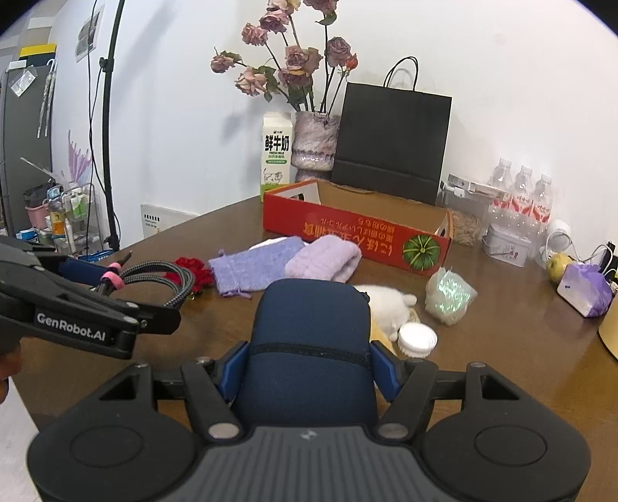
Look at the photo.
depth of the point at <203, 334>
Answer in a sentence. From the viewpoint of this photo, the point at <203, 334> is 26.3 centimetres away.
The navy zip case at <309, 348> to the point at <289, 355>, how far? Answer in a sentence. The real-world distance between the navy zip case at <309, 348> and the point at <289, 355> is approximately 1.0 centimetres.
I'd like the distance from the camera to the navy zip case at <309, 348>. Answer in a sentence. The distance between the lens and the navy zip case at <309, 348> is 12.3 centimetres.
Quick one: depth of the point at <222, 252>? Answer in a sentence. From where the picture was taken, the point at <222, 252> is about 42.4 centimetres away.
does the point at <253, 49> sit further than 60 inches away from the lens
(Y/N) N
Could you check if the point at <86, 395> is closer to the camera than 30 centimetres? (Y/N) Y
